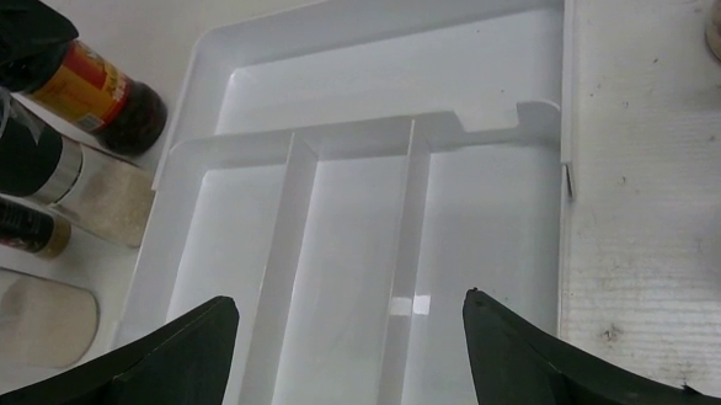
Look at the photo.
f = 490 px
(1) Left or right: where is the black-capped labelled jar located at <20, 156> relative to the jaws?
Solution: left
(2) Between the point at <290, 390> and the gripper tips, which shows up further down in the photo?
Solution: the point at <290, 390>
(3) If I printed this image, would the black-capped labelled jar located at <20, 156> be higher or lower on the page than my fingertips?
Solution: higher
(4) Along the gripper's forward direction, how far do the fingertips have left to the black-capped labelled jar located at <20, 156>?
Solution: 0.139m
